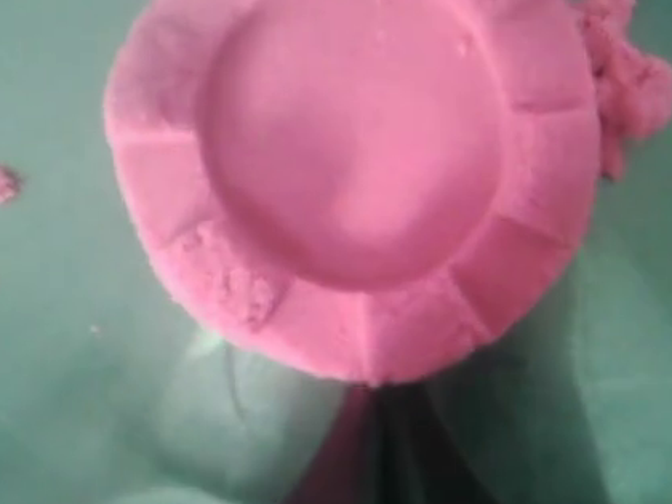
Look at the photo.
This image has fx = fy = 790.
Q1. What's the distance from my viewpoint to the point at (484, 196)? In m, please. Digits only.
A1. 0.107

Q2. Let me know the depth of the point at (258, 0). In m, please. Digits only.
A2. 0.108

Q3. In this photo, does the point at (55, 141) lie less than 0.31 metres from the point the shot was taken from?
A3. yes

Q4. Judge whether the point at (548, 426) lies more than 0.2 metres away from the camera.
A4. no

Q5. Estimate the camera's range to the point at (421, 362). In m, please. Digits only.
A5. 0.104

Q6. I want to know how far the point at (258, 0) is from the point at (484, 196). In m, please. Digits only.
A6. 0.041

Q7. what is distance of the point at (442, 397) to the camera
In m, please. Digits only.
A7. 0.125

